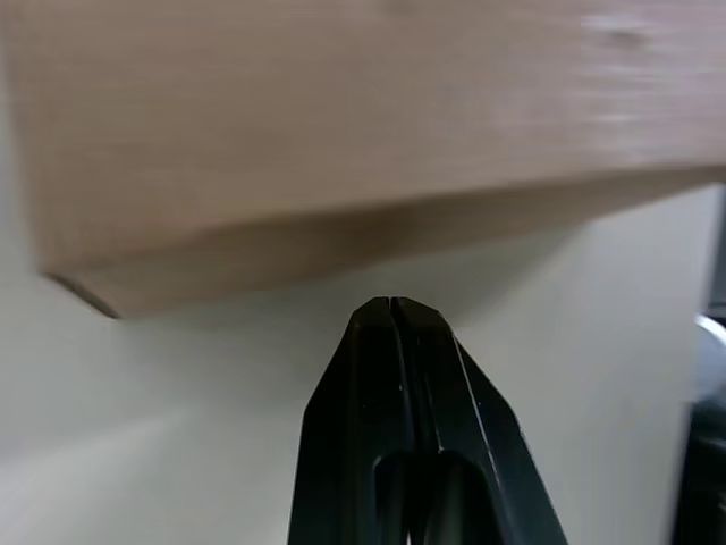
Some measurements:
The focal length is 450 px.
[request] What's the depth to the point at (458, 439)?
a: 5.8 cm
b: 4.1 cm
c: 2.9 cm
[reply] a
[request] Which is the more distant of the point at (106, 338) and the point at (546, 517)?
a: the point at (106, 338)
b: the point at (546, 517)
[reply] a
[request] What's the z-distance of the point at (361, 407) from the camera?
a: 6.1 cm
b: 1.3 cm
c: 0.6 cm
d: 2.9 cm
[reply] a
[request] Order the point at (467, 413) and the point at (518, 278) by distance to the camera: which is closest?
a: the point at (467, 413)
b: the point at (518, 278)
[reply] a
[request] what depth is the point at (472, 414) at
a: 3.1 cm
b: 6.1 cm
c: 8.6 cm
d: 4.4 cm
[reply] b
[request] Estimate the real-world distance between the point at (546, 517) and the point at (458, 439).
a: 2.5 cm
b: 1.3 cm
[reply] b
